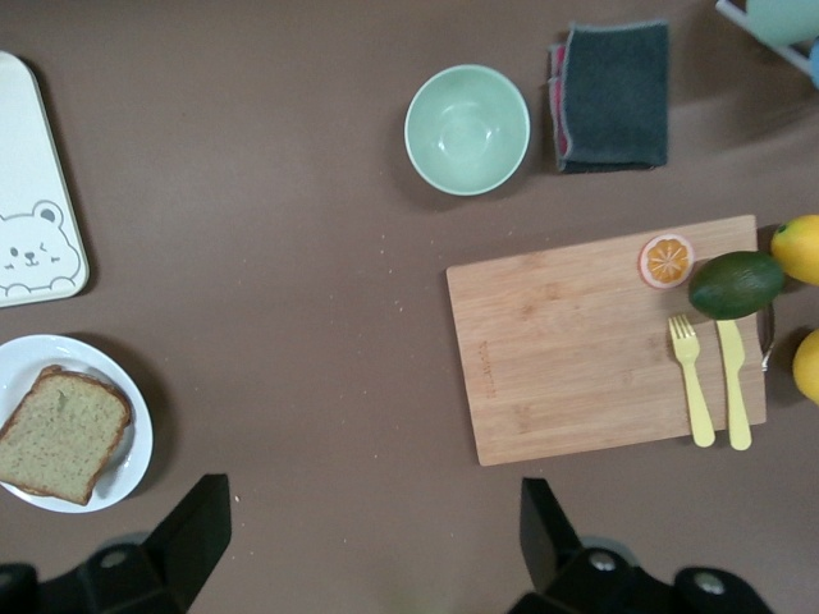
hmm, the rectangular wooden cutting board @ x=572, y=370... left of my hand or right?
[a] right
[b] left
a
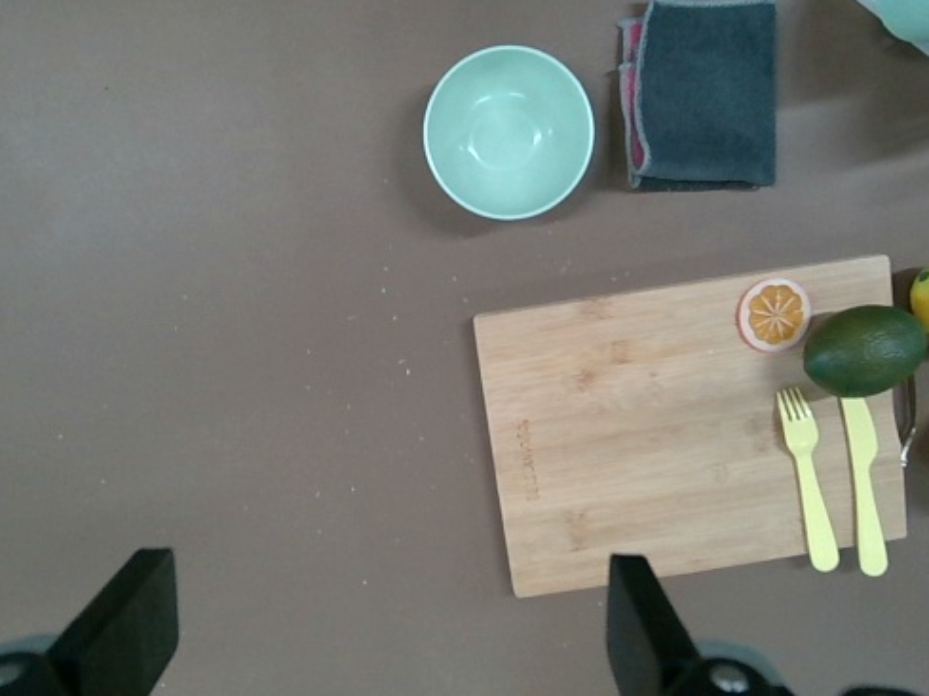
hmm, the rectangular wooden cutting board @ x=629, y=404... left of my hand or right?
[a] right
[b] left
a
